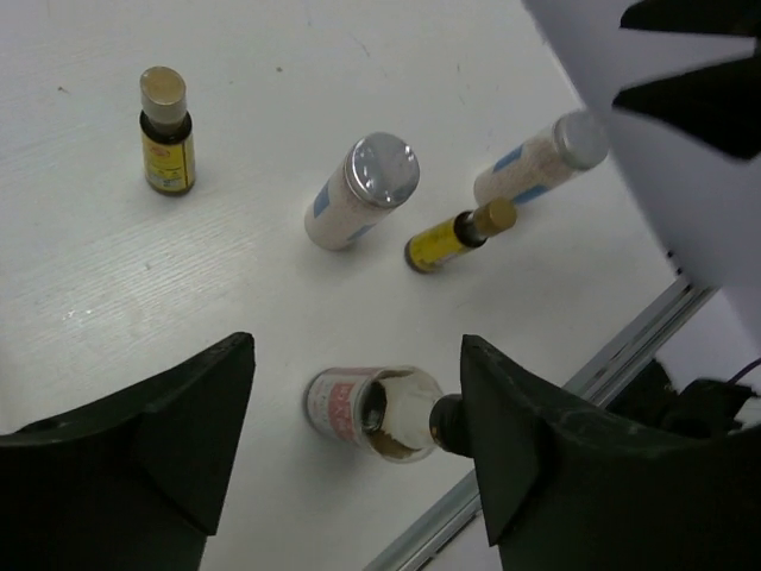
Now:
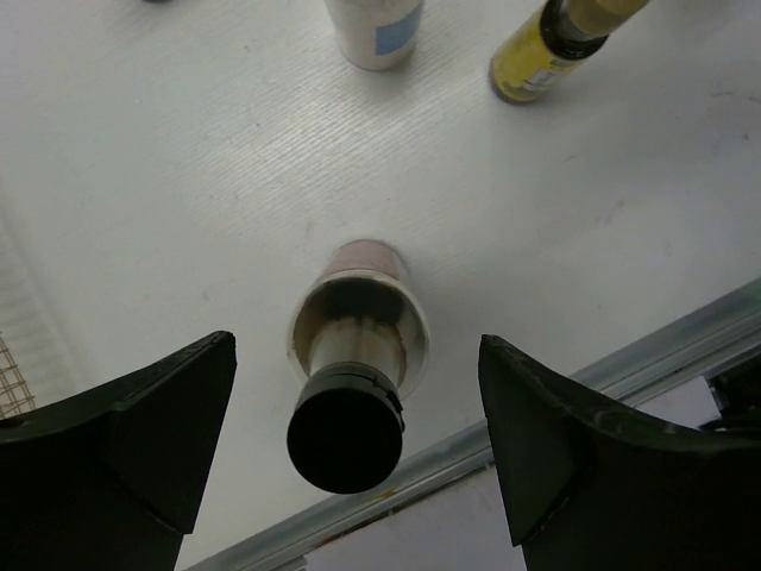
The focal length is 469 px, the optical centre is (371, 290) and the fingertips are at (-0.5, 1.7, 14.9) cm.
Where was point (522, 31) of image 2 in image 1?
[436, 231]
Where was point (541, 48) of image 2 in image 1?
[454, 240]
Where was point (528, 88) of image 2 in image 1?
[437, 263]
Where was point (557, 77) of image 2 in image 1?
[457, 258]
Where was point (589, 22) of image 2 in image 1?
[485, 229]
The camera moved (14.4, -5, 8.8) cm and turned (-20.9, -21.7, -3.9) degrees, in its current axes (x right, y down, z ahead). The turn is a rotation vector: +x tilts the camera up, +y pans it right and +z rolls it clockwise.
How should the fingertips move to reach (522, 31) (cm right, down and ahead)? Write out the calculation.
In image 1: (436, 231)
Lens distortion: small
Corrected for the turn = (436, 231) rotated by (20.9, 21.7, 3.9) degrees = (676, 26)
Shift in x = 676 − 522 = 154 px
Pixels from centre = 676 − 371 = 305 px
Depth = (focal length × move right − pixels from centre × move ahead) / shift = (469 × 14.4 − 305 × 8.8) / 154 = (6753.6 − 2684) / 154 = 4069.6 / 154 = 26.4 cm
Right of the camera ≈ 8.6 cm
Down from the camera ≈ -14.7 cm
Offset = (right, down, depth) − fingertips = (8.6, -14.7, 26.4) − (-0.5, 1.7, 14.9) = (9.1, -16.4, 11.5) cm
Would closing now pinch that exact spot? no
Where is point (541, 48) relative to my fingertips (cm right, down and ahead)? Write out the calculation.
In image 1: (454, 240)
Lens distortion: small
Corrected for the turn = (454, 240) rotated by (20.9, 21.7, 3.9) degrees = (700, 38)
Shift in x = 700 − 541 = 159 px
Pixels from centre = 700 − 371 = 329 px
Depth = (focal length × move right − pixels from centre × move ahead) / shift = (469 × 14.4 − 329 × 8.8) / 159 = (6753.6 − 2895.2) / 159 = 3858.4 / 159 = 24.3 cm
Right of the camera ≈ 8.9 cm
Down from the camera ≈ -12.7 cm
Offset = (right, down, depth) − fingertips = (8.9, -12.7, 24.3) − (-0.5, 1.7, 14.9) = (9.4, -14.4, 9.4) cm
Would closing now pinch that exact spot? no
